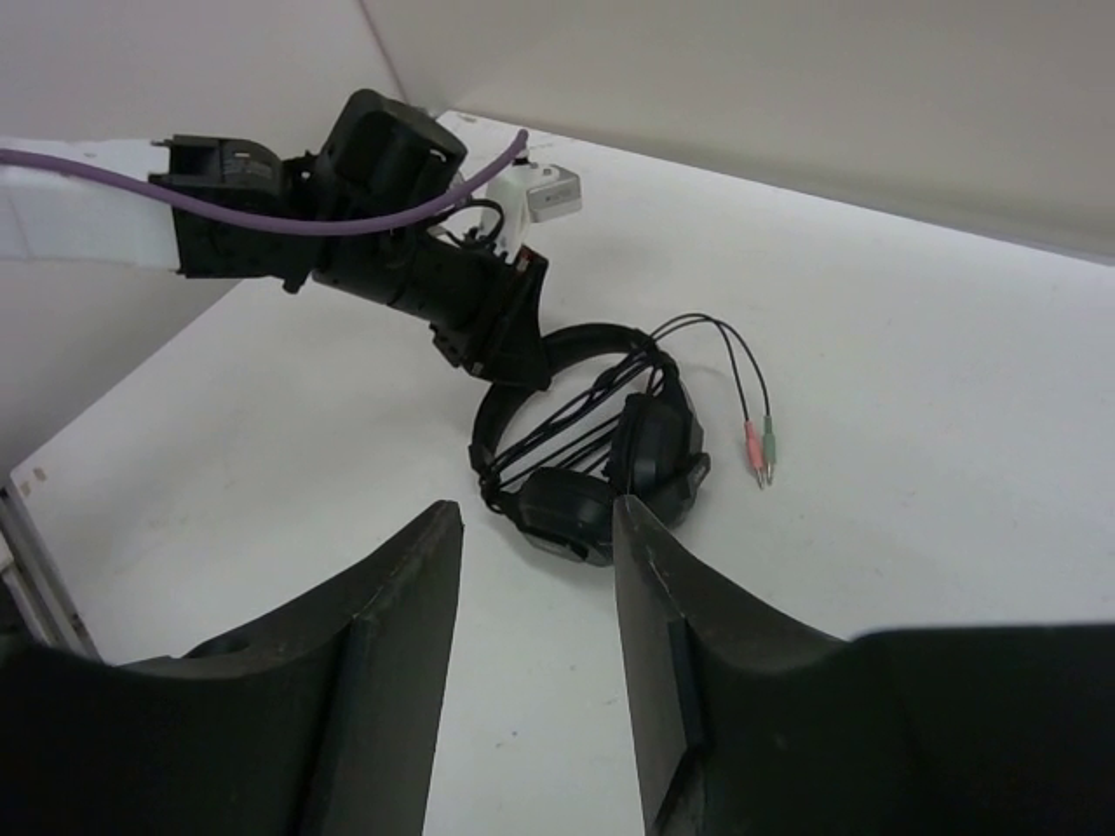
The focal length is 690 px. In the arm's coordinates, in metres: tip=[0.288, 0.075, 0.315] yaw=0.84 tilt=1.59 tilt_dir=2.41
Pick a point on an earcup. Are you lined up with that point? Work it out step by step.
Earcup: pixel (563, 512)
Spot straight below the gripper: (703, 808)
Gap right in the picture ≈ -0.057 m
Gap up in the picture ≈ 0.157 m
Picture right, in the arm's axes = (cos(yaw), sin(yaw)) = (cos(0.84), sin(0.84)) = (0.667, 0.745)
Picture up, in the arm's axes = (-sin(yaw), cos(yaw)) = (-0.745, 0.667)
Move = gap right * picture right + gap up * picture up = -0.057 * (0.667, 0.745) + 0.157 * (-0.745, 0.667) = (-0.155, 0.062) m
Goal = tip + move = (0.288, 0.075) + (-0.155, 0.062) = (0.133, 0.137) m
Length of the move = sqrt((-0.155)^2 + 0.062^2) = 0.167 m
Lined up (within 0.02 m)? 0.167 >= 0.02, so no
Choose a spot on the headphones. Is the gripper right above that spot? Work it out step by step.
Headphones: pixel (659, 462)
Spot straight below the gripper: (703, 808)
Gap right in the picture ≈ 0.006 m (measured parallel to the ground, though from here the point appears left of the landing spot)
Gap up in the picture ≈ 0.181 m
Picture right, in the arm's axes = (cos(yaw), sin(yaw)) = (cos(0.84), sin(0.84)) = (0.667, 0.745)
Picture up, in the arm's axes = (-sin(yaw), cos(yaw)) = (-0.745, 0.667)
Move = gap right * picture right + gap up * picture up = 0.006 * (0.667, 0.745) + 0.181 * (-0.745, 0.667) = (-0.131, 0.125) m
Goal = tip + move = (0.288, 0.075) + (-0.131, 0.125) = (0.157, 0.200) m
Length of the move = sqrt((-0.131)^2 + 0.125^2) = 0.181 m
Lined up (within 0.02 m)? 0.181 >= 0.02, so no
